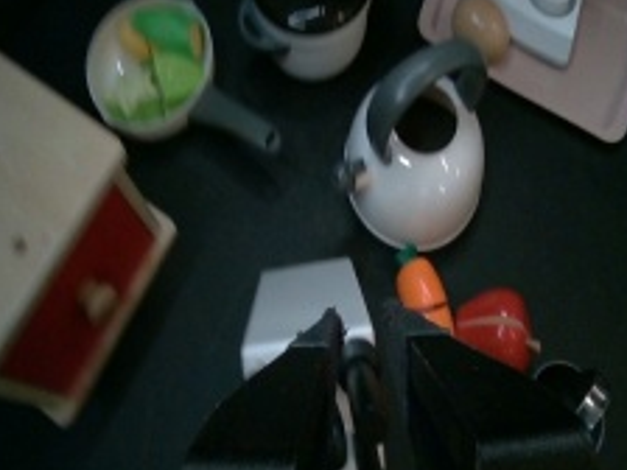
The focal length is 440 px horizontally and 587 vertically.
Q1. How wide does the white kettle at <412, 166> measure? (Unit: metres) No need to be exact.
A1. 0.11 m

